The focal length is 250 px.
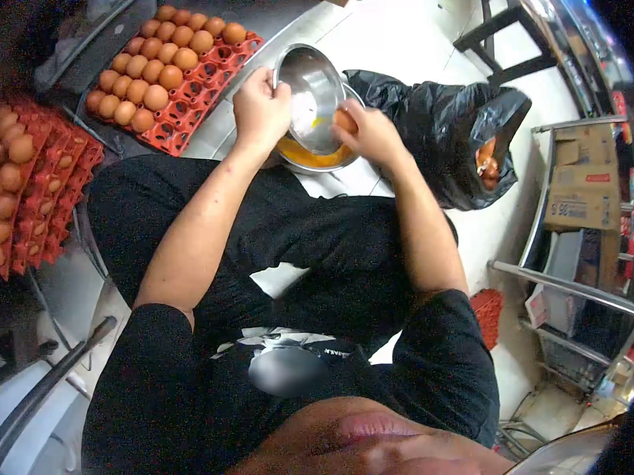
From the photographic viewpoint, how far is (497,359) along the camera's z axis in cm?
77.5

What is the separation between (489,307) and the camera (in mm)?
742

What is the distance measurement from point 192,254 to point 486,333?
3.403ft

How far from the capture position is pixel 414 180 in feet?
1.302

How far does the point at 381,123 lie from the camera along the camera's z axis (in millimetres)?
391

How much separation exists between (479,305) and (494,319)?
0.139m

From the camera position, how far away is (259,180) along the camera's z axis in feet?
1.623

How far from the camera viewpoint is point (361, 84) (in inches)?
22.23

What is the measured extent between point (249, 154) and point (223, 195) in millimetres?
62

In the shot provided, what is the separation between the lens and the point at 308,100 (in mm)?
452

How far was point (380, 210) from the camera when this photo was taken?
19.25 inches

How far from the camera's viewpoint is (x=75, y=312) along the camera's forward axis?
59.5cm

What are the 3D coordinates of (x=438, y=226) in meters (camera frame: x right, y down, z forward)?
(0.213, -0.020, 0.390)

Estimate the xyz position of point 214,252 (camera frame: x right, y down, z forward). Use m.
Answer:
(-0.144, 0.022, 0.322)

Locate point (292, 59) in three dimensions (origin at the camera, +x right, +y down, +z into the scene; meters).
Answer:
(-0.038, -0.337, 0.372)
